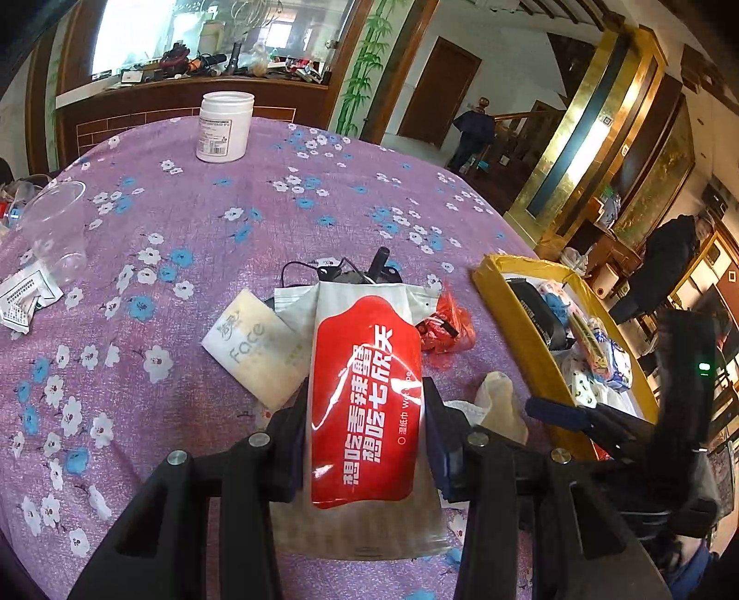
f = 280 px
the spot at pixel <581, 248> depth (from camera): 204.1 cm
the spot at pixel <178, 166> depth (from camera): 31.8 cm
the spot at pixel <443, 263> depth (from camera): 33.6 cm
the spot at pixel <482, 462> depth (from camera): 6.4 cm
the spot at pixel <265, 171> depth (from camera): 36.3 cm
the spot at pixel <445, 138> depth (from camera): 441.1 cm
